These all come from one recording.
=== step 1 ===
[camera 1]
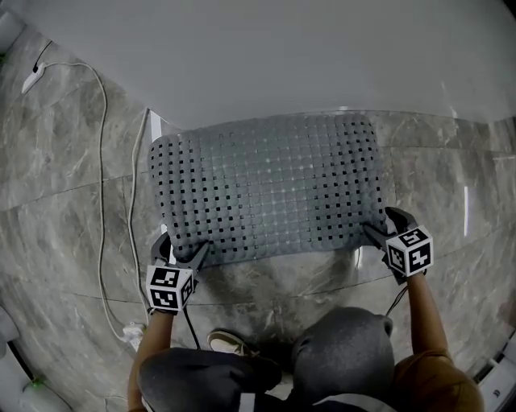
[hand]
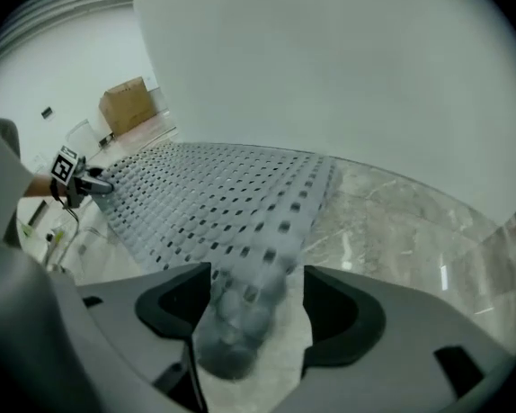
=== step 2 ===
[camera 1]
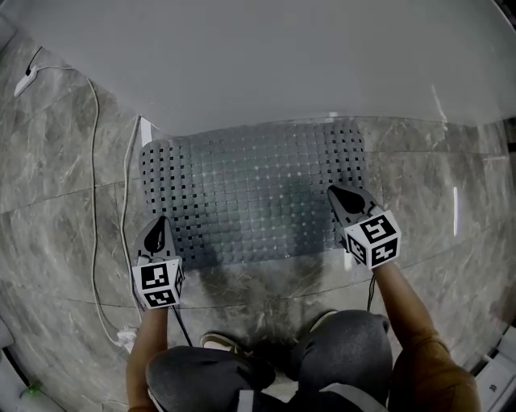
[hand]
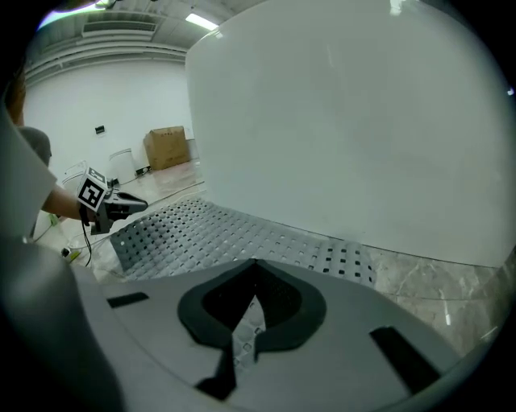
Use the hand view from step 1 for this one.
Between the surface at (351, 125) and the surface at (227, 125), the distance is 315 mm.
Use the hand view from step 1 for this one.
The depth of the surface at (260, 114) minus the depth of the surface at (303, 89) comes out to 75 mm.
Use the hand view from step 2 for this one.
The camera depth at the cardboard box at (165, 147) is 1563 mm.
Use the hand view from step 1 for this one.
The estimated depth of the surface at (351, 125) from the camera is 226 mm.
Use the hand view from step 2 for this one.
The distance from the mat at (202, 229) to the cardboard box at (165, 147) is 2045 mm.
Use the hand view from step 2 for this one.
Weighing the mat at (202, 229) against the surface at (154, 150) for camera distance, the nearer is the mat at (202, 229).
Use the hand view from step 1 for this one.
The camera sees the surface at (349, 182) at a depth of 244 mm.
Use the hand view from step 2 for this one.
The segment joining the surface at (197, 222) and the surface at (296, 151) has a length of 333 mm.
